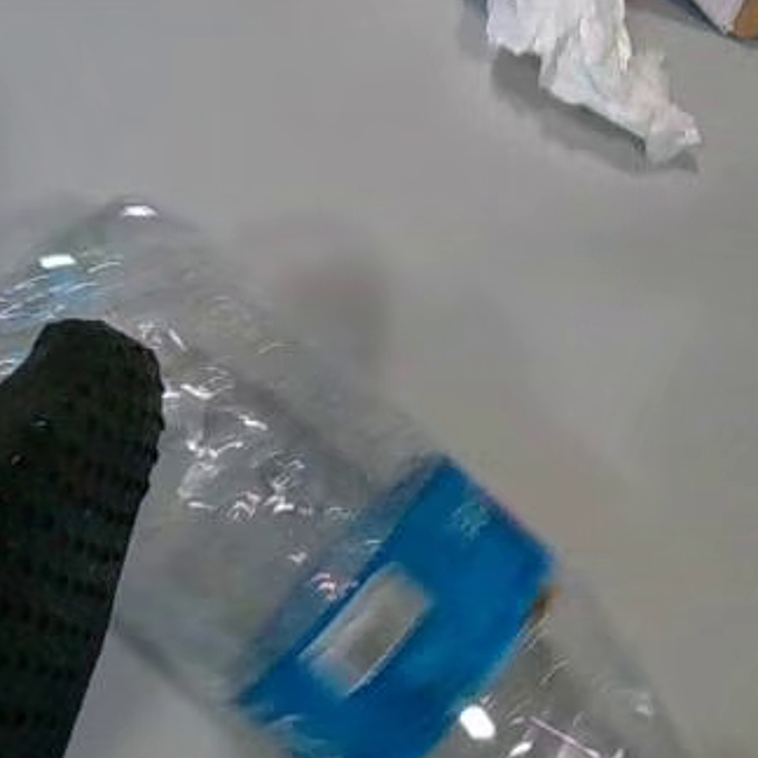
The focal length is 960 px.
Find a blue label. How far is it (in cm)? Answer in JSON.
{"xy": [373, 684], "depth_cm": 13.9}
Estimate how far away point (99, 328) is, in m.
0.093
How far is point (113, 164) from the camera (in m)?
0.192
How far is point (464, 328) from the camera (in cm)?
20.9
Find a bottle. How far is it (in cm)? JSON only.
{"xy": [326, 579], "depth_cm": 15.2}
